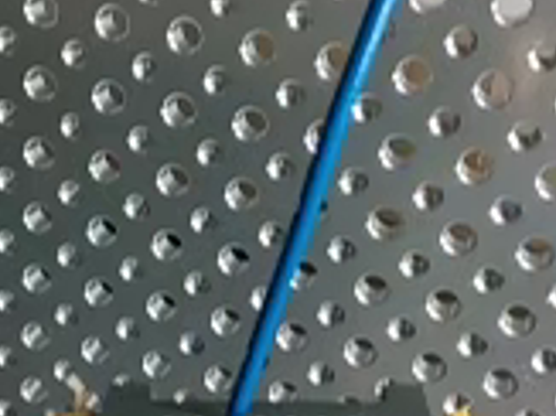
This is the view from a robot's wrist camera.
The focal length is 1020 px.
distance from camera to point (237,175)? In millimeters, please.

Approximately 283 millimeters.

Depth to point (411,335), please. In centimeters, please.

Approximately 28.9 centimeters.

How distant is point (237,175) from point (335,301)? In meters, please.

Approximately 0.045 meters.

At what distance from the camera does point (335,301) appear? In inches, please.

Approximately 11.4 inches.

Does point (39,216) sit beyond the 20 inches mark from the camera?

No.

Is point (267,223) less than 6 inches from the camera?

No.

